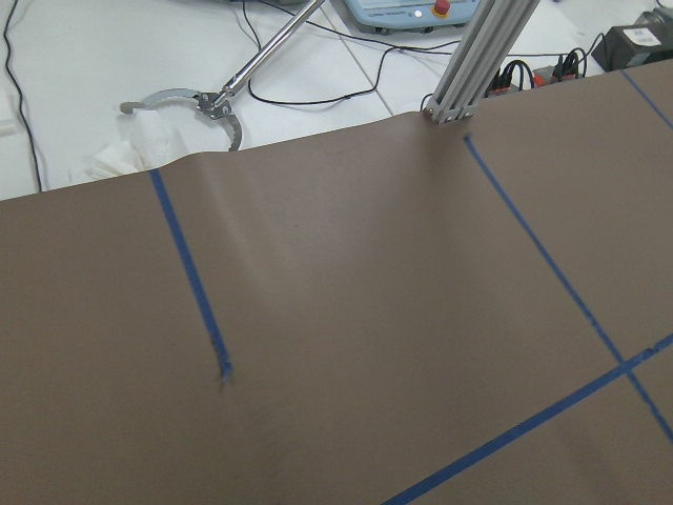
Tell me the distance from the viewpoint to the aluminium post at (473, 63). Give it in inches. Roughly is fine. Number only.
23

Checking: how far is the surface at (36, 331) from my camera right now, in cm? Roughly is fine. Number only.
42

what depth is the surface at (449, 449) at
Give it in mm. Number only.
450

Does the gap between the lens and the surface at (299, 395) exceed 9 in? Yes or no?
Yes

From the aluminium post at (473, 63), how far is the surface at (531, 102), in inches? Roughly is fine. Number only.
8

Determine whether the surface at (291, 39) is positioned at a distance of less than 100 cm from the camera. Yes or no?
Yes

